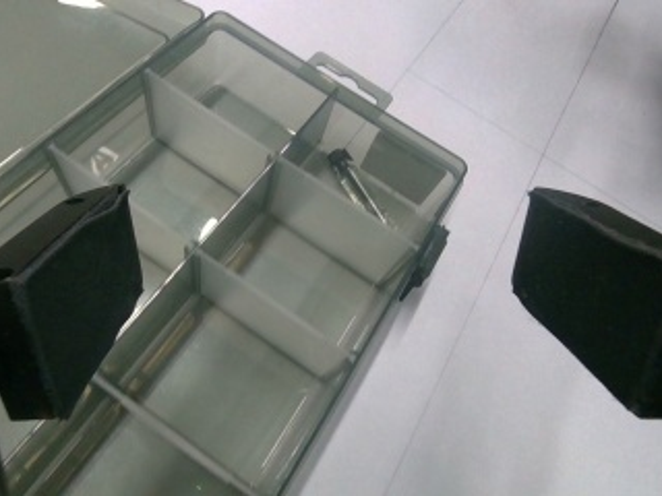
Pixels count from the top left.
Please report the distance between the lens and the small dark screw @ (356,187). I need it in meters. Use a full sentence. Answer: Seen from the camera, the small dark screw @ (356,187) lies at a depth of 0.218 m.
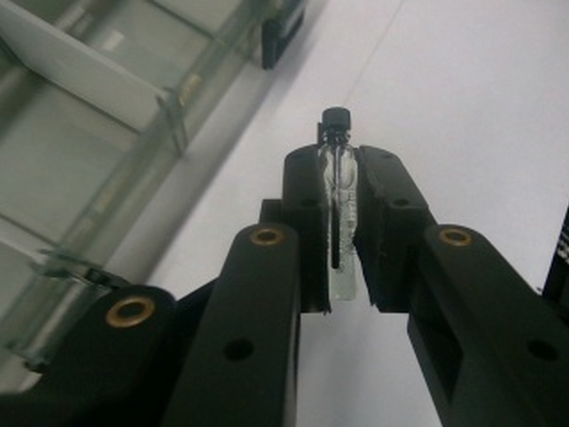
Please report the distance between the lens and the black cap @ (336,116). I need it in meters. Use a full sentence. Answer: Seen from the camera, the black cap @ (336,116) lies at a depth of 0.115 m.
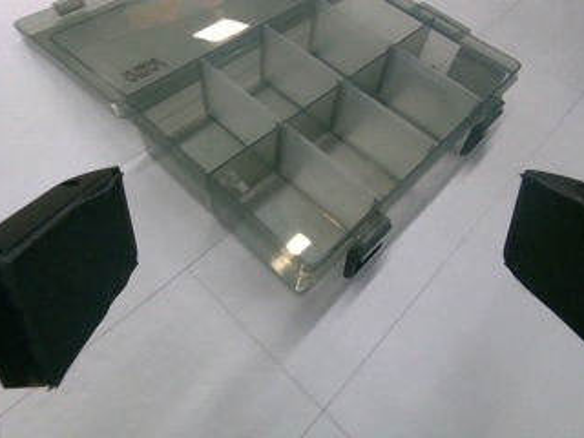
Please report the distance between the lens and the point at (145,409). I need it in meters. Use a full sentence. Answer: Seen from the camera, the point at (145,409) lies at a depth of 0.166 m.
